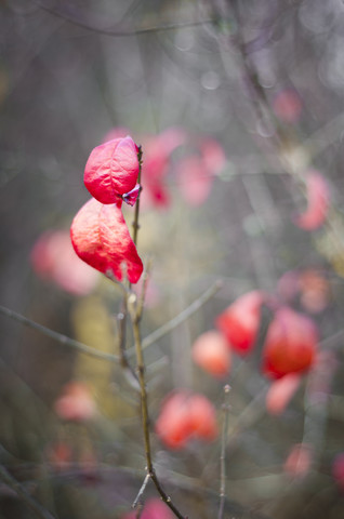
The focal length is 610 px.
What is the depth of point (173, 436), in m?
0.439
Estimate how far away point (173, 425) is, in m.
0.443
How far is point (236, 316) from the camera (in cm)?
37.2
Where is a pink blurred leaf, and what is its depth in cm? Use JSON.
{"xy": [289, 344], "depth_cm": 34.9}
